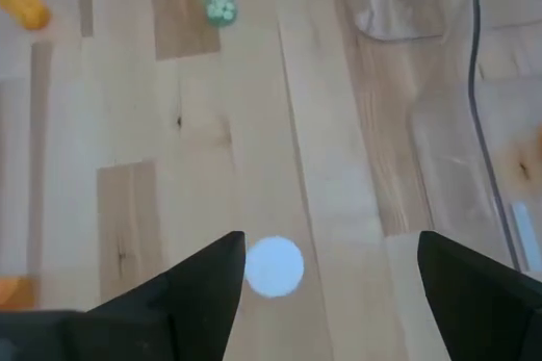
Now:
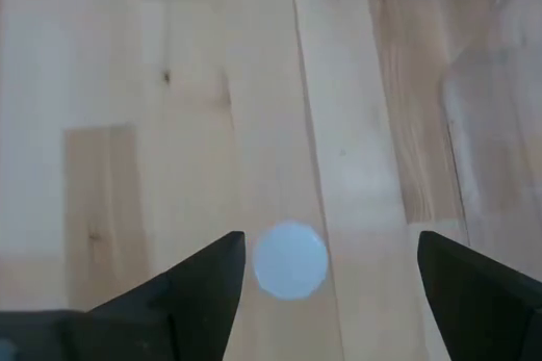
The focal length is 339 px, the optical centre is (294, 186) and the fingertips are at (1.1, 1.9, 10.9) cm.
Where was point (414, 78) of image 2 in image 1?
[386, 112]
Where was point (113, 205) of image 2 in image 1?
[137, 228]
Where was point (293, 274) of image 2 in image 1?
[283, 279]
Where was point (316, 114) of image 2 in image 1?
[303, 147]
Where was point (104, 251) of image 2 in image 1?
[130, 267]
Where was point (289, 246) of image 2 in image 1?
[274, 255]
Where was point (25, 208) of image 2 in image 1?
[67, 233]
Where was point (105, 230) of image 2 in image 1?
[131, 249]
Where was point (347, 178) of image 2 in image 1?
[332, 198]
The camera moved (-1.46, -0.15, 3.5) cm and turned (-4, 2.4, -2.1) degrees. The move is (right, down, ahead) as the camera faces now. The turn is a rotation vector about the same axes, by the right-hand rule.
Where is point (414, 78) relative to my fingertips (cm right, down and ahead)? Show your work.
Same point in image 1: (386, 112)
Lens distortion: small
Without the rotation = (386, 112) rotated by (4, -2.4, 2.1) degrees = (375, 91)
Shift in x = 375 - 414 = -39 px
Pixels from centre = 375 - 294 = 81 px
Depth = (focal length × move right - pixels from centre × move ahead) / shift = (339 × (-1.46) - 81 × 3.5) / (-39) = (-494.94 - 283.5) / (-39) = -778.44 / (-39) = 20.0 cm
Right of the camera = (x - centre x) × depth / focal length = (414 - 294) × 20.0 / 339 = 7.1 cm
Down from the camera = (y - centre y) × depth / focal length = (78 - 186) × 20.0 / 339 = -6.4 cm
From the fingertips = (right, down, depth) - fingertips = (7.1, -6.4, 20.0) - (1.1, 1.9, 10.9) = (6.0, -8.3, 9.1) cm
Would closing now pinch that exact spot? no
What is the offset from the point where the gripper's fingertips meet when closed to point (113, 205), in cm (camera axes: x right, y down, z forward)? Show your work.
Same point in image 1: (137, 228)
Lens distortion: small
Without the rotation = (137, 228) rotated by (4, -2.4, 2.1) degrees = (119, 199)
Shift in x = 119 - 113 = 6 px, too small to triangulate
Depth by eye ≈ 17.6 cm
Right of the camera = (x - centre x) × depth / focal length = (113 - 294) × 17.6 / 339 = -9.4 cm
Down from the camera = (y - centre y) × depth / focal length = (205 - 186) × 17.6 / 339 = 1.0 cm
From the fingertips = (right, down, depth) - fingertips = (-9.4, 1.0, 17.6) - (1.1, 1.9, 10.9) = (-10.5, -0.9, 6.7) cm
Would closing now pinch that exact spot? no
